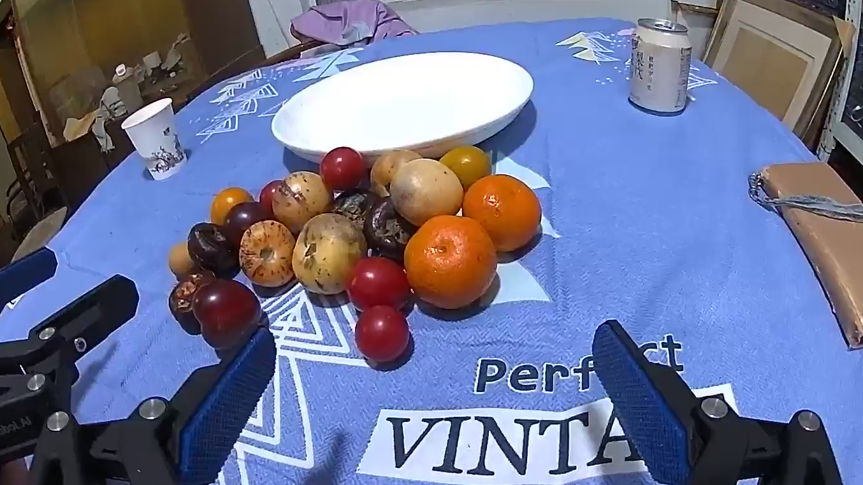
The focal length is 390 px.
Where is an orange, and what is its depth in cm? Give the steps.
Pixel: (449, 256)
Endpoints: (450, 215), (450, 308)
Span in pixels = 308 - 215 = 93 px
True span ~ 4.6 cm
Depth = focal length * true span / span in pixels = 390 * 4.6 / 93 = 19.3 cm
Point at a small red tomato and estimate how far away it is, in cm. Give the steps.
Pixel: (382, 327)
Endpoints: (355, 334), (409, 334)
Span in pixels = 409 - 355 = 54 px
True span ~ 2.5 cm
Depth = focal length * true span / span in pixels = 390 * 2.5 / 54 = 18.1 cm
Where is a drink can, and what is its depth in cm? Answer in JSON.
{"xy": [661, 51], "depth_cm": 30.2}
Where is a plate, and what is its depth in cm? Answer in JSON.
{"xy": [427, 103], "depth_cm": 40.5}
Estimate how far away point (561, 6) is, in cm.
126.9
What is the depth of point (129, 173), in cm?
42.1
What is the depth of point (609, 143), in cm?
31.1
